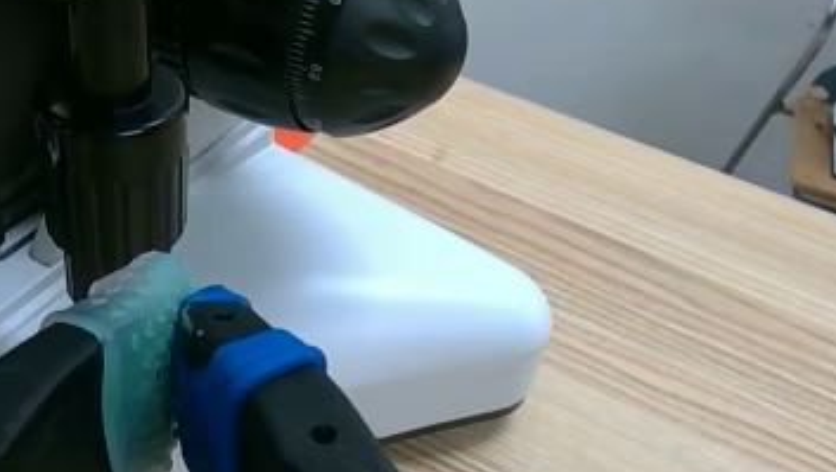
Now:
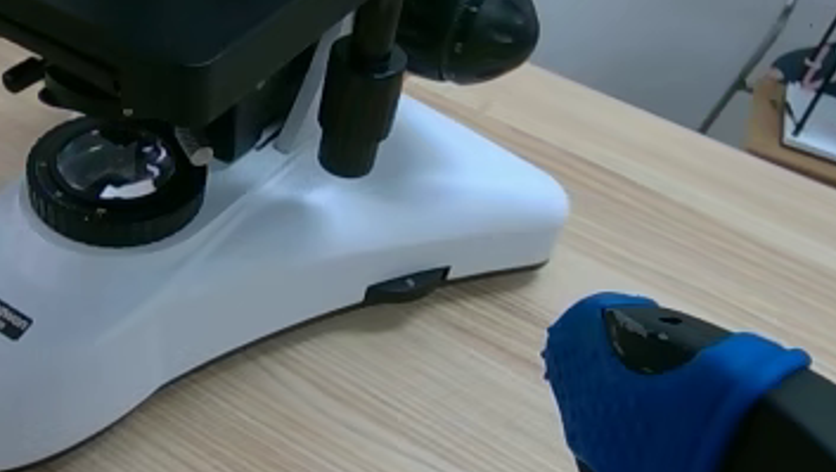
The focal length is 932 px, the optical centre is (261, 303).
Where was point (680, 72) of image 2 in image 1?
[707, 96]
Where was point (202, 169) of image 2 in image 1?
out of view
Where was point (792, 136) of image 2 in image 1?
out of view
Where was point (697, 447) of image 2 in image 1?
on the gripper
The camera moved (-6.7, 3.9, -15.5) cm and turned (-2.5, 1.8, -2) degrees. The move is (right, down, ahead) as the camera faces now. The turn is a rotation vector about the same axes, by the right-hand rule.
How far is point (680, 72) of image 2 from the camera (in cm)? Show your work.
Same point in image 1: (707, 96)
Lens distortion: small
Without the rotation = (707, 96) rotated by (2.5, -1.8, 2) degrees = (683, 71)
Shift in x = 683 − 680 = 3 px, too small to triangulate
Depth ≈ 138.6 cm
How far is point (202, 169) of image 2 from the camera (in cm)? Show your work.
Same point in image 1: out of view, so can't triangulate
Depth ≈ 34.6 cm
